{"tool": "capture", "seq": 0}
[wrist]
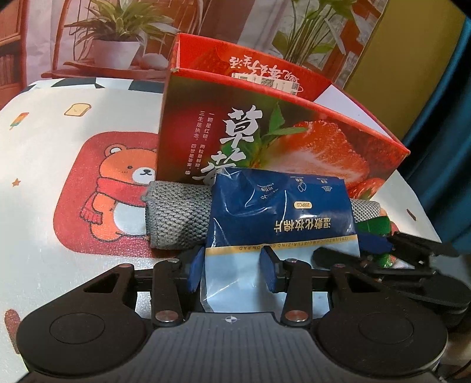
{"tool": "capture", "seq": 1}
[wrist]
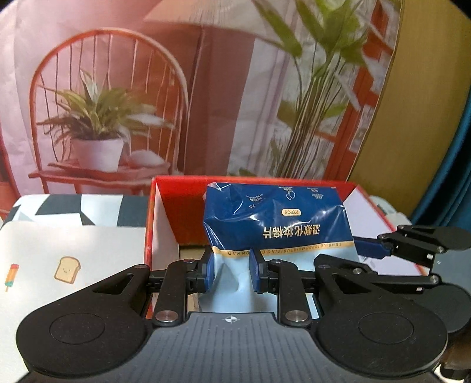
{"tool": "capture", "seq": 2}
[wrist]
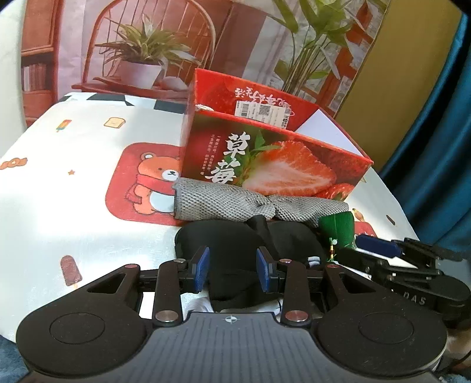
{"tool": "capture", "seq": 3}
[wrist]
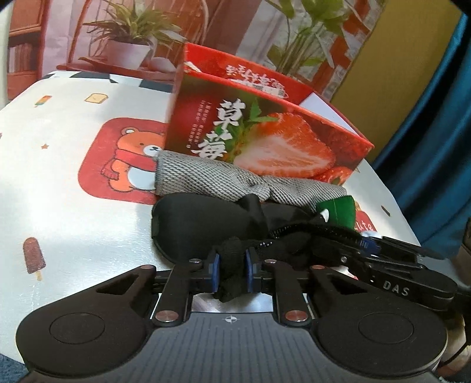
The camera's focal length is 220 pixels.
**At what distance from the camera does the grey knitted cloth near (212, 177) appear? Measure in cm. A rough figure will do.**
approximately 24 cm

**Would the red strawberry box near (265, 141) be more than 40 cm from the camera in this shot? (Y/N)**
N

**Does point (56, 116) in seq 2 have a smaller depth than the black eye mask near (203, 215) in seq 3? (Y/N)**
N

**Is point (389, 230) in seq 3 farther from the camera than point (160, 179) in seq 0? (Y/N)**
Y

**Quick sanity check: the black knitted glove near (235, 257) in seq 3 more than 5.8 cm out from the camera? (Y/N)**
Y

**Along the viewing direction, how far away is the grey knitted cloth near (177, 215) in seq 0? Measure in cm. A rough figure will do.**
approximately 16 cm

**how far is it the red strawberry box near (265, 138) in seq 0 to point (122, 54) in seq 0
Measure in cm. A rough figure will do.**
approximately 53 cm

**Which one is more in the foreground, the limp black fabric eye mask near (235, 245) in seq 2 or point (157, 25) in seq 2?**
the limp black fabric eye mask near (235, 245) in seq 2

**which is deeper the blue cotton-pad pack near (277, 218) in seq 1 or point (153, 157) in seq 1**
point (153, 157) in seq 1

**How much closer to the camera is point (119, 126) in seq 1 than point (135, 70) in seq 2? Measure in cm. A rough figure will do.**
14 cm

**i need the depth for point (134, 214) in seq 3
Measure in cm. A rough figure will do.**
approximately 21 cm

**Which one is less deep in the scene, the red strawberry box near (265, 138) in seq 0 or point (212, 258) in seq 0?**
point (212, 258) in seq 0

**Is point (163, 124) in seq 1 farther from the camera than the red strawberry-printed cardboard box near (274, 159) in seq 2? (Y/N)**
Y

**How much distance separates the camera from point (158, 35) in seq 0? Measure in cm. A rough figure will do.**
approximately 43 cm

